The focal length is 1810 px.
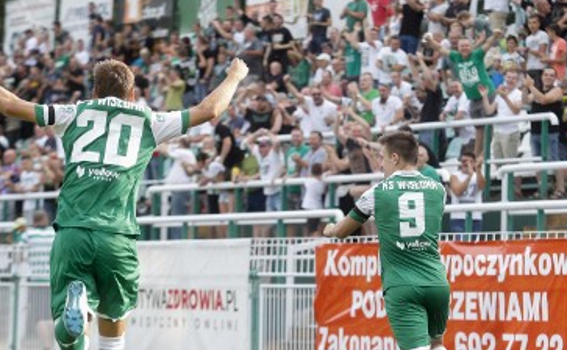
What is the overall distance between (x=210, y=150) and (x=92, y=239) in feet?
54.7

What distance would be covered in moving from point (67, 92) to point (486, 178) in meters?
14.9

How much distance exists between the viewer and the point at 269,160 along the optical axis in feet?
84.7

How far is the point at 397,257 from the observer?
12.6 m

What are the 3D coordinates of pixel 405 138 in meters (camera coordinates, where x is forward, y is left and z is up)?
(12.67, -0.85, 0.26)

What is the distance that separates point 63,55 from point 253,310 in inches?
685

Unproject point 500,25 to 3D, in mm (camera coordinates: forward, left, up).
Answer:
(27829, -3347, 2302)

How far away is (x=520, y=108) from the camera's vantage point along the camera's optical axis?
2349 cm

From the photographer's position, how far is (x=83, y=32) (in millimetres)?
38988

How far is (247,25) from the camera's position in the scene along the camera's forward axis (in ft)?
102

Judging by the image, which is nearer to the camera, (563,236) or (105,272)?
(105,272)

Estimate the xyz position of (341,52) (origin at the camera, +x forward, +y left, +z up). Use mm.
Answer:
(29200, -932, 1978)

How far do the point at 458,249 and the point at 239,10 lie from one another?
15367 millimetres

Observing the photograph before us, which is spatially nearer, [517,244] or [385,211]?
[385,211]

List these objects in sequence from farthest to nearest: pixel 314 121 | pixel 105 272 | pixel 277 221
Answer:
pixel 314 121 > pixel 277 221 > pixel 105 272

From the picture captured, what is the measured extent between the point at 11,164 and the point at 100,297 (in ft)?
74.1

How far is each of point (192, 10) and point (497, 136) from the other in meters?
13.4

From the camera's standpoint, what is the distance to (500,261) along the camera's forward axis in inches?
693

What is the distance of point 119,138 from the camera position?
36.2ft

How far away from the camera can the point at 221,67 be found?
102 feet

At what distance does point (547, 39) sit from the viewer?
2492 centimetres

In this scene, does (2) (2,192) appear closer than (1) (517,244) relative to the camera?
No

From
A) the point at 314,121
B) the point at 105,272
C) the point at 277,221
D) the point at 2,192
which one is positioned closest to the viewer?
the point at 105,272
